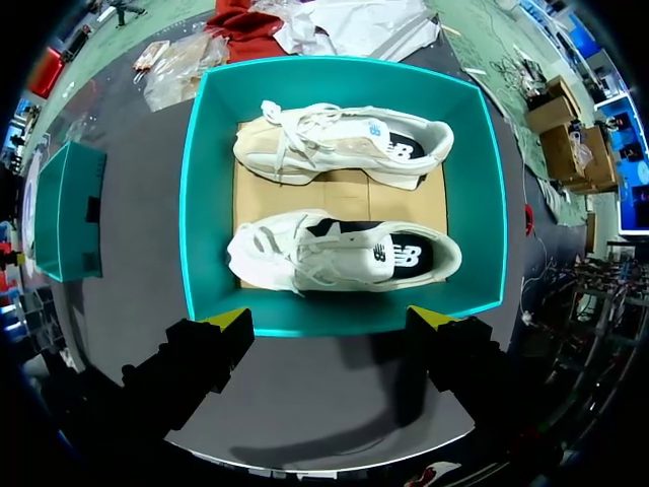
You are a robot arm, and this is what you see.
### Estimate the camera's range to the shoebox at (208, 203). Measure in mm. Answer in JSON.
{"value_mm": 226}

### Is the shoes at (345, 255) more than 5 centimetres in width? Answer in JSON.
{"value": true}

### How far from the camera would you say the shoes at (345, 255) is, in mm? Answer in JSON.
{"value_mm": 228}

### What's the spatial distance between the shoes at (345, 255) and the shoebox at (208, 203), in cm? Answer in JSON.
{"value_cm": 17.1}

